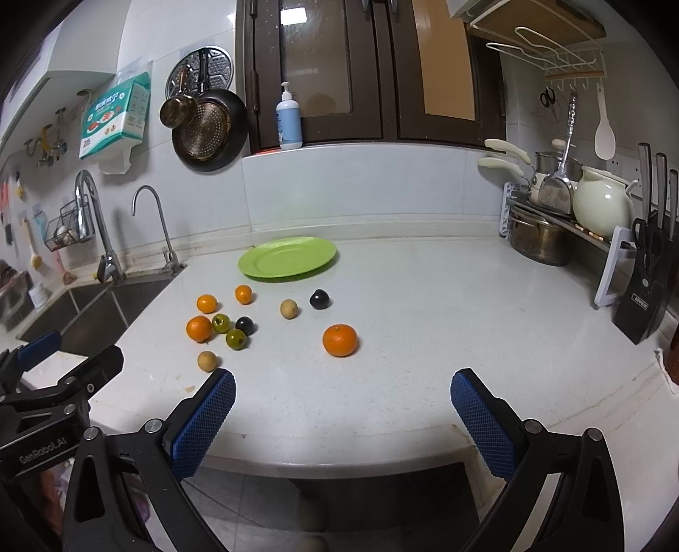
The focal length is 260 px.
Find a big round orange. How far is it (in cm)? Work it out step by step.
Position in the image: (340, 340)
Edge pixels: (322, 340), (357, 340)
Span in the image = 357 - 322 = 35 px
Physical span ~ 4.1 cm
Distance = focal length * physical span / span in the image = 260 * 4.1 / 35 = 30.5 cm
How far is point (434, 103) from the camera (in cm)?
56.1
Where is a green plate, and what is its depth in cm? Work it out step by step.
Position in the image: (284, 257)
Edge pixels: (238, 266), (336, 248)
Span in the image = sqrt((336 - 238)**2 + (266 - 248)**2) = 100 px
Physical span ~ 21.8 cm
Distance = focal length * physical span / span in the image = 260 * 21.8 / 100 = 56.7 cm
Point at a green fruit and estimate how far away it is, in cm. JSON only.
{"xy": [237, 338], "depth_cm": 31.9}
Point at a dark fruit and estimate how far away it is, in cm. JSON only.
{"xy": [319, 299], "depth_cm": 39.3}
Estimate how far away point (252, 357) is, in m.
0.317
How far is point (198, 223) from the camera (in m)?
0.650
